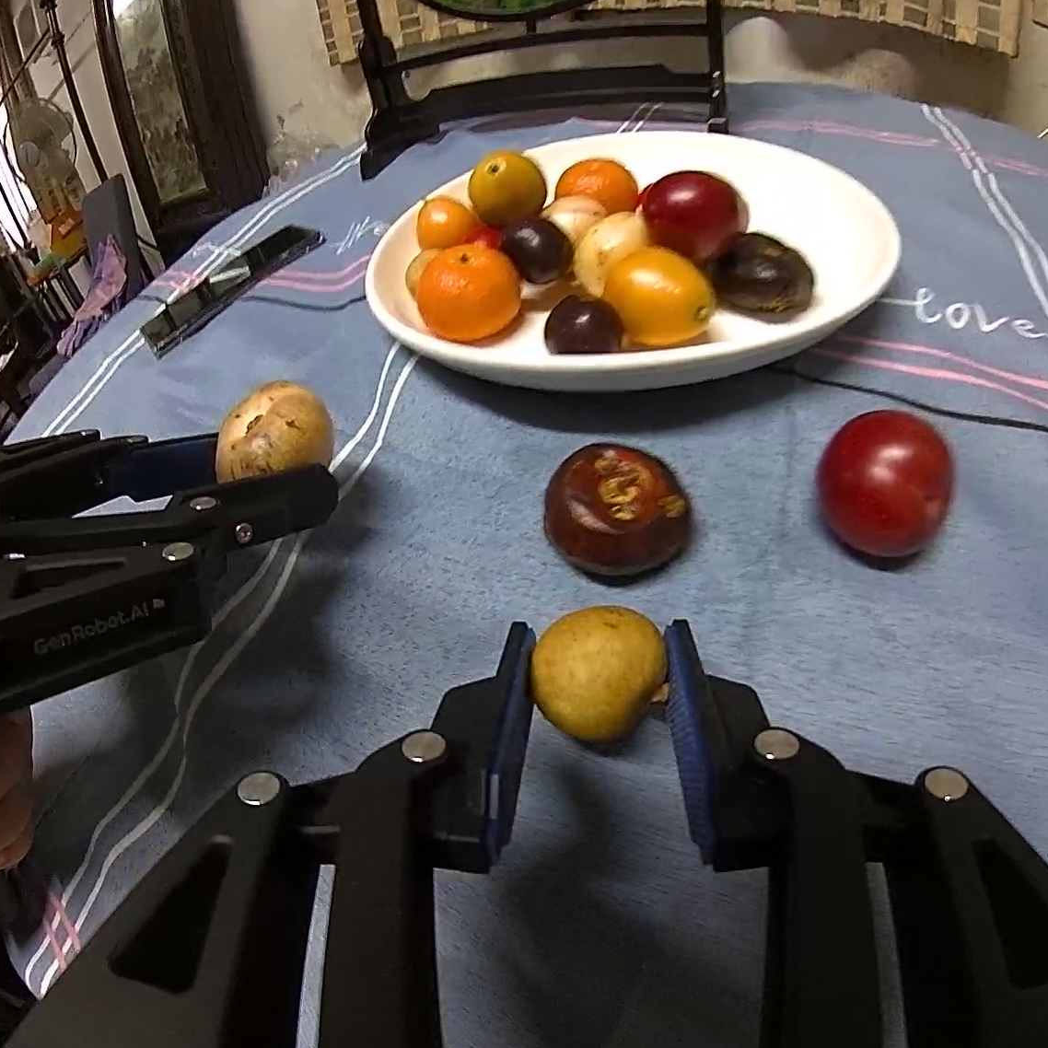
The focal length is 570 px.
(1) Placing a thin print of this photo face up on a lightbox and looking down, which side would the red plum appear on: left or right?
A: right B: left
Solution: A
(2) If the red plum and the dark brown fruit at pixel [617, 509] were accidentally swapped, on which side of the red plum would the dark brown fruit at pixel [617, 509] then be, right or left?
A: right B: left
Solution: A
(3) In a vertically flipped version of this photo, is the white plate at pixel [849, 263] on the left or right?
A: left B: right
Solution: B
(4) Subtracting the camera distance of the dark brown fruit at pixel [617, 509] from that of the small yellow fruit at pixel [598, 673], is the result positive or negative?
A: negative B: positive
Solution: A
